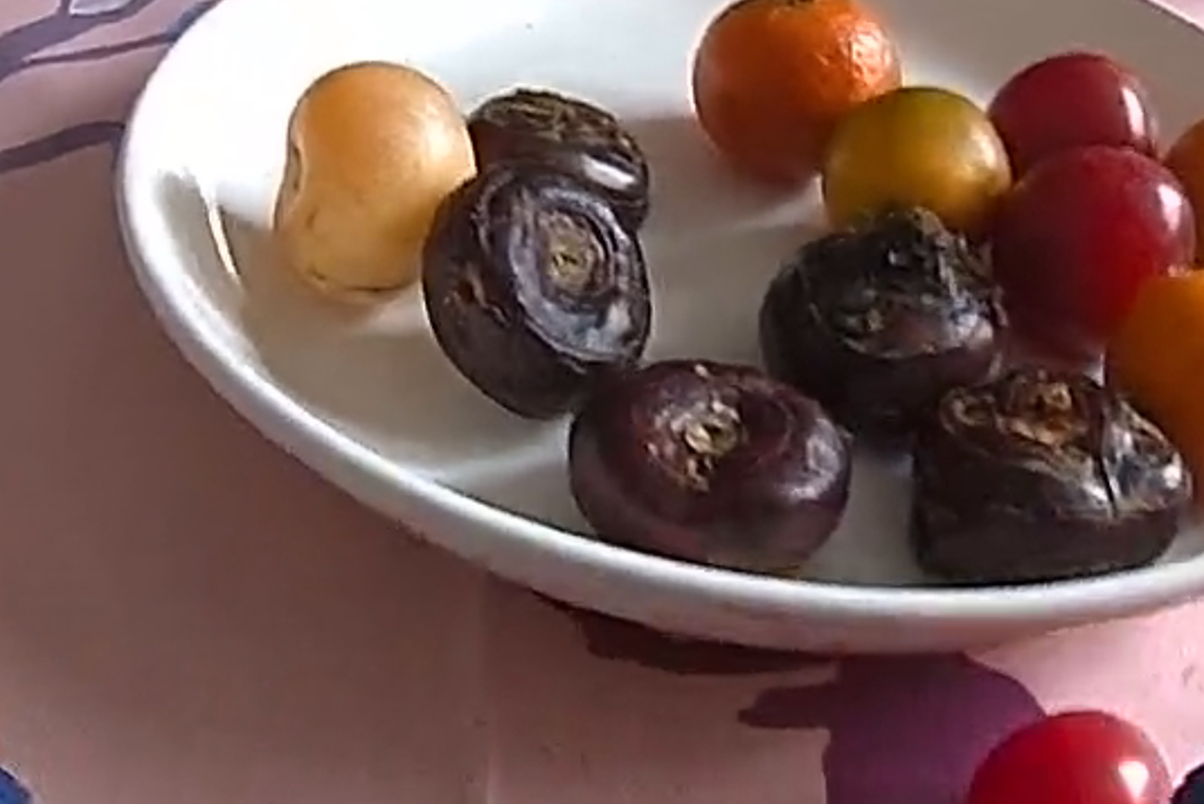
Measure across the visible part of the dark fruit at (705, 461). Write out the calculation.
Physical span ≈ 4.1 cm
Edge pixels: (570, 434), (848, 490)
Span in pixels = √((848 − 570)² + (490 − 434)²) = 284 px
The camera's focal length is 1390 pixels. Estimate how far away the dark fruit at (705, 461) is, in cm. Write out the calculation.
Distance from the camera = focal length × physical span / span in pixels = 1390 × 4.1 / 284 = 20.1 cm
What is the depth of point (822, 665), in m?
0.207
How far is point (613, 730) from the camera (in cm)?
19.6
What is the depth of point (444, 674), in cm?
20.2
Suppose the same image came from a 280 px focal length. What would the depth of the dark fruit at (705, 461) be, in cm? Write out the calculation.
Distance from the camera = focal length × physical span / span in pixels = 280 × 4.1 / 284 = 4.0 cm
